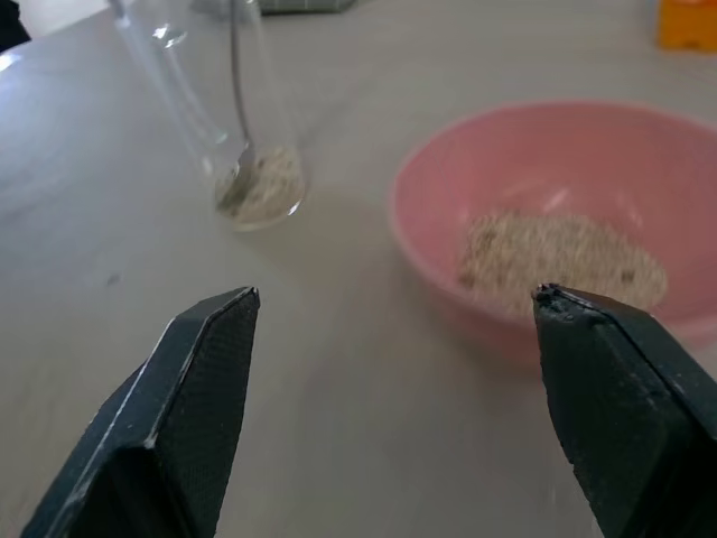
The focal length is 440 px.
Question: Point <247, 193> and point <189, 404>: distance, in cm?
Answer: 23.5

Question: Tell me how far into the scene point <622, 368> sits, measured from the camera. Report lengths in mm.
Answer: 66

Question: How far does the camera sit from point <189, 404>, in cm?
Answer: 6.4

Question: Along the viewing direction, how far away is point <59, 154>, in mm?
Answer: 405

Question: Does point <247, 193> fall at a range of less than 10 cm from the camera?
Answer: Nope.

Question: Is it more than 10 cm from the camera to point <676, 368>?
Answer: Nope.

